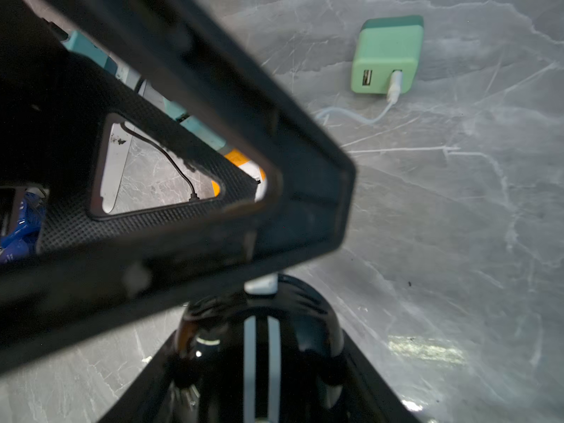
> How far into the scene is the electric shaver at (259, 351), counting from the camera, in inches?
2.5 in.
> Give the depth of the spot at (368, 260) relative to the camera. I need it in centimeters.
18.0 cm.
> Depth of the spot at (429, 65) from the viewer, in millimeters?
191 mm.
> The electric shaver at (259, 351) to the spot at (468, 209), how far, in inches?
6.7 in.
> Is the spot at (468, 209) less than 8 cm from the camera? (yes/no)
No.
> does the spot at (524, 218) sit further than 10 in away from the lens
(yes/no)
No.
